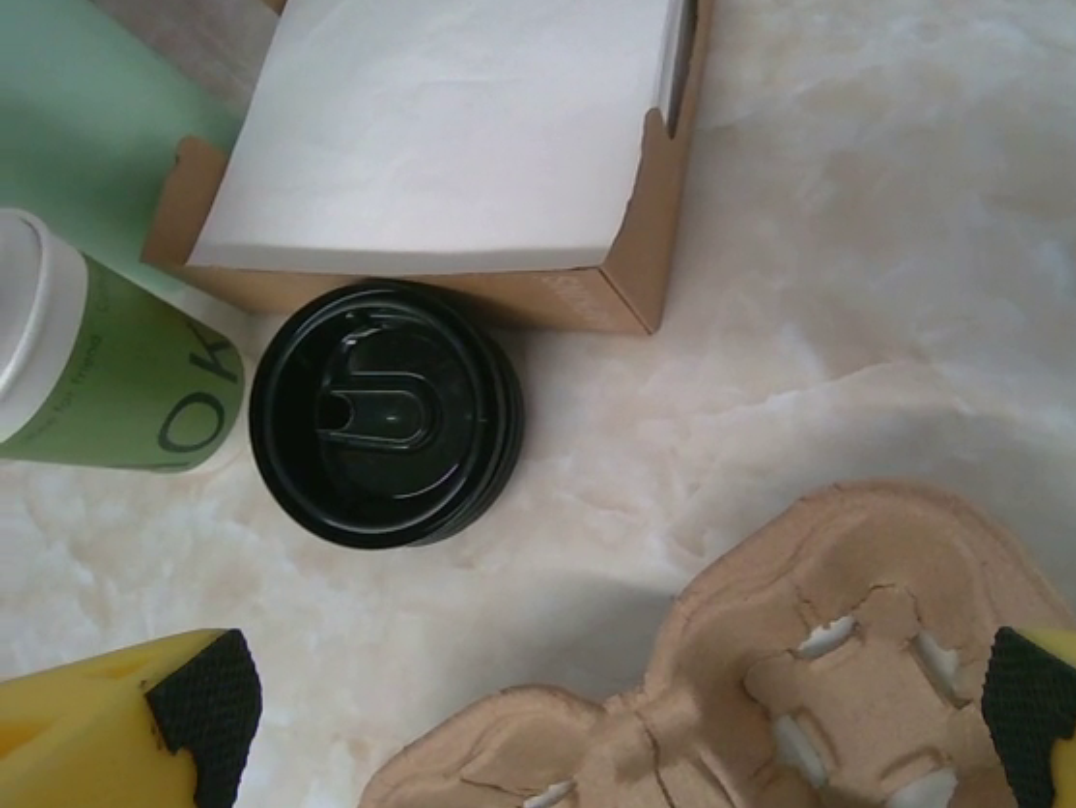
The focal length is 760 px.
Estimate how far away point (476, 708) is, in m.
0.22
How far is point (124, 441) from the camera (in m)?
0.28
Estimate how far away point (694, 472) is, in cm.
26.5
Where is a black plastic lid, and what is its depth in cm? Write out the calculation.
Pixel: (383, 404)
Opposite edges: (279, 334), (487, 507)
Span in the image = sqrt((487 - 279)^2 + (507 - 334)^2) = 271 px
Actual span ≈ 9.3 cm
Depth = focal length * actual span / span in the image = 760 * 9.3 / 271 = 26.1 cm
